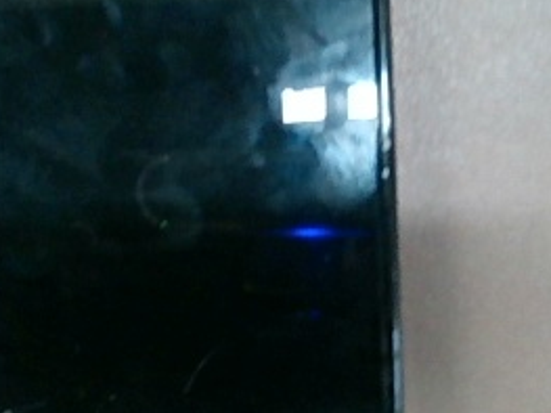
Question: How far into the scene is the spot at pixel [59, 292], counting from the camera, in centimetres?
Answer: 13.3

Question: How far is the spot at pixel [128, 378] from me, looking through this camera, in centimetres?
Answer: 13.2

Question: What's the depth of the spot at pixel [493, 277] in this frame, in centimetres?
Answer: 14.5

Question: does the spot at pixel [187, 317] exceed 20 centimetres in distance from the camera
Answer: nope

Question: Guess how far the spot at pixel [361, 80] is from the lens. I need it in centimetres.
Answer: 12.7

Question: Checking: how far is the spot at pixel [128, 378] from the spot at pixel [187, 317], in centimetres?
Answer: 1.4

